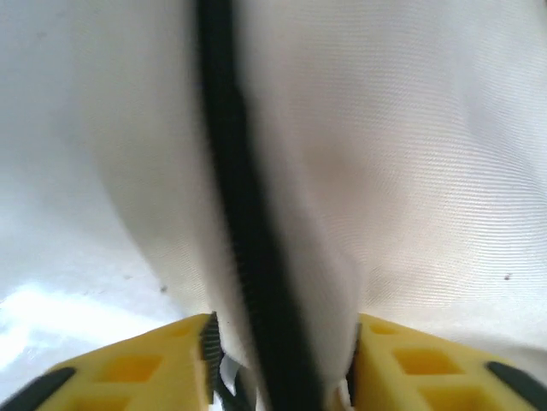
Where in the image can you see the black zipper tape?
(239, 214)

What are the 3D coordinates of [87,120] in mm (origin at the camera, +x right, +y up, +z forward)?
(-68, 31, 122)

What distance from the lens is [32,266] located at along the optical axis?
0.12 meters

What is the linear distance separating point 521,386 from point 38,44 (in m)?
0.16

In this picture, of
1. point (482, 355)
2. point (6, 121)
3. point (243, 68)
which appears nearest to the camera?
point (482, 355)

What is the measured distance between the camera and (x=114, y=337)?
0.14m

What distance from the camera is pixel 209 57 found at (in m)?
0.14

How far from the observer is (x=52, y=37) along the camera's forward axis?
0.371 feet

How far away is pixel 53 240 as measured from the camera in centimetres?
12.4

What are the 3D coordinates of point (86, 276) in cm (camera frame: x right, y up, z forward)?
(-7.4, -2.8, 13.1)

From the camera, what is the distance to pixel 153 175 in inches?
5.29

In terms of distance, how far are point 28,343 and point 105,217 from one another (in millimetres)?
55

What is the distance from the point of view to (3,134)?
11.3cm

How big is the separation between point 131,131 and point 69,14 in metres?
0.04

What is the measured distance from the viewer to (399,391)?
0.06 metres

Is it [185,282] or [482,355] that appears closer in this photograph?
[482,355]

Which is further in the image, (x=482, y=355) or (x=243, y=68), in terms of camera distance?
(x=243, y=68)

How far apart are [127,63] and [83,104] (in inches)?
0.87
